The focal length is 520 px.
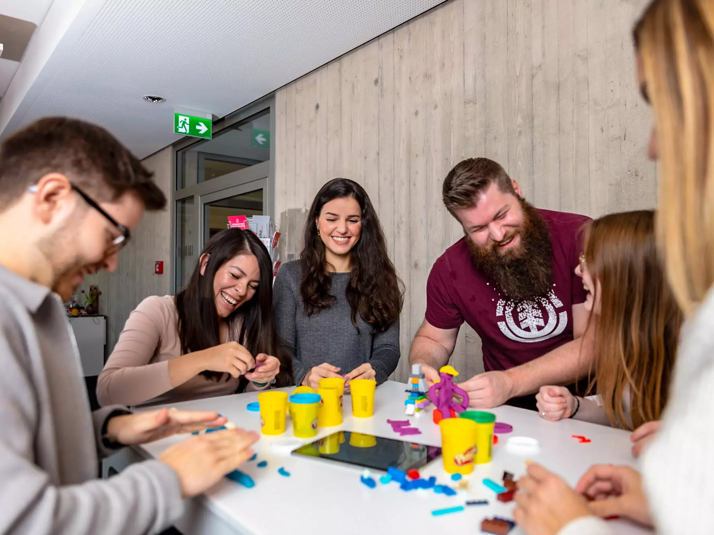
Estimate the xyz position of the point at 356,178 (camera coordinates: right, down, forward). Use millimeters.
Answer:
(-3, -649, 3805)

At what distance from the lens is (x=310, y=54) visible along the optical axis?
3813 mm

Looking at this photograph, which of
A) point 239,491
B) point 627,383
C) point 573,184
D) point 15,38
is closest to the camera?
point 239,491

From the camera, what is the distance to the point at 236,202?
535cm

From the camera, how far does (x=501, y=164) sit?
2842 millimetres

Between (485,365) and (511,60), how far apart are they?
1.65 meters

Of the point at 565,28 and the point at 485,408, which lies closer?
the point at 485,408

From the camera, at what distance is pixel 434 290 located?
7.13 feet

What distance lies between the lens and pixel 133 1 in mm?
3067

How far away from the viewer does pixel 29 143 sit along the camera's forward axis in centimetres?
89

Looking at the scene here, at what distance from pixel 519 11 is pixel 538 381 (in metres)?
2.05

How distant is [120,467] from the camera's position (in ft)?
4.21

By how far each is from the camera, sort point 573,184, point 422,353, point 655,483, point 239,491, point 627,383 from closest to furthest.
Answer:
1. point 655,483
2. point 239,491
3. point 627,383
4. point 422,353
5. point 573,184

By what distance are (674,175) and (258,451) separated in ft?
3.11

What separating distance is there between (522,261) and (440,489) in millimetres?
1118

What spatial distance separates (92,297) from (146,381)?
23.7 ft

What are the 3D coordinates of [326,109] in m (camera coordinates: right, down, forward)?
(-0.24, -1.23, 4.06)

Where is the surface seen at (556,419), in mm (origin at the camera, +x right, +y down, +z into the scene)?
(533, 405, 1386)

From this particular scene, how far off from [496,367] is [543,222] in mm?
592

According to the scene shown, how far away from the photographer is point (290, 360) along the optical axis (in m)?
2.13

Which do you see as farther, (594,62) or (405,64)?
(405,64)

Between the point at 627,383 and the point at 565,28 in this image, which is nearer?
the point at 627,383

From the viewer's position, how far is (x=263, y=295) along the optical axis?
2.06 m
